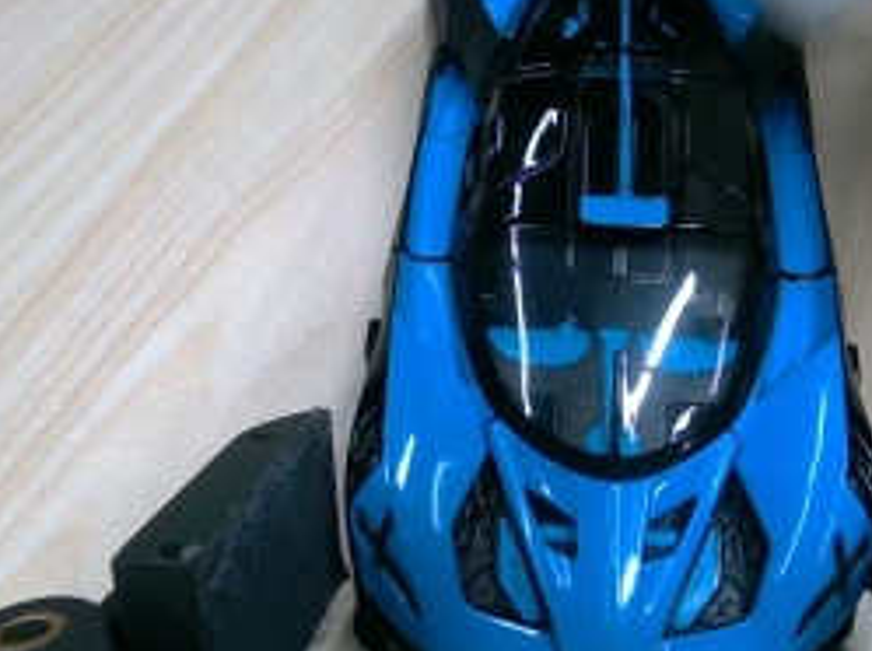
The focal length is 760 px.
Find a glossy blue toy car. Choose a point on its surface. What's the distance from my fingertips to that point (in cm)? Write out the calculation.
Where the fingertips would meet: pixel (600, 456), depth ≈ 11.4 cm
Glossy blue toy car: pixel (611, 491), depth ≈ 8.5 cm
Ahead = object depth - fingertip depth = 8.5 - 11.4 = -2.9 cm
Right of the fingertips ≈ -0.1 cm
Down from the fingertips ≈ 0.2 cm
Straight-line distance = √(ahead² + right² + down²) = √((-2.9)² + (-0.1)² + 0.2²) = 2.9 cm
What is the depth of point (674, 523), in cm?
8.5
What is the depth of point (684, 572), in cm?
8.6
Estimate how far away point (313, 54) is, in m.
0.159
